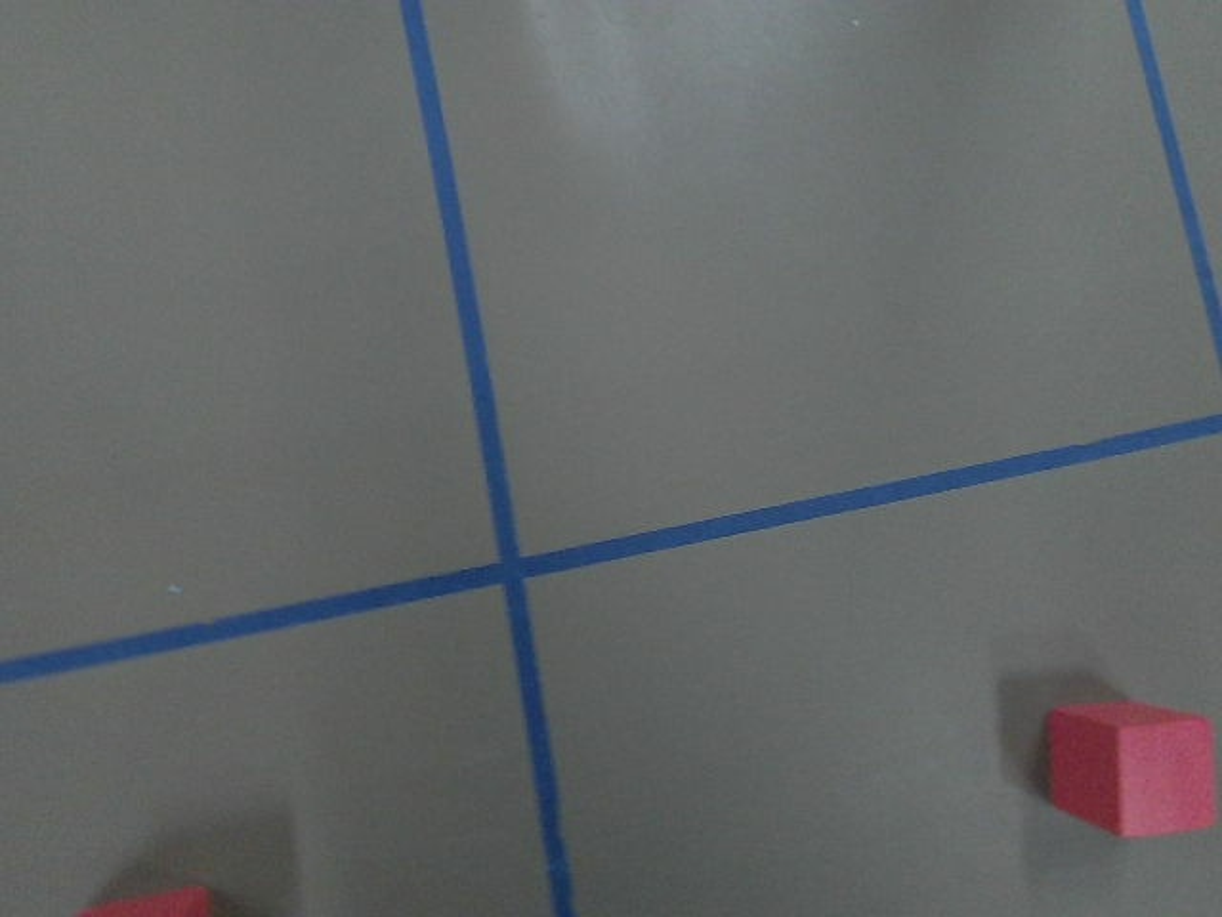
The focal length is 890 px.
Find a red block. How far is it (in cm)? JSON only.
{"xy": [1135, 772], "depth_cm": 39.5}
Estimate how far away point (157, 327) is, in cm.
42.9
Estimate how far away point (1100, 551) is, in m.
0.464
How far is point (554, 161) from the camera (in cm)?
46.3
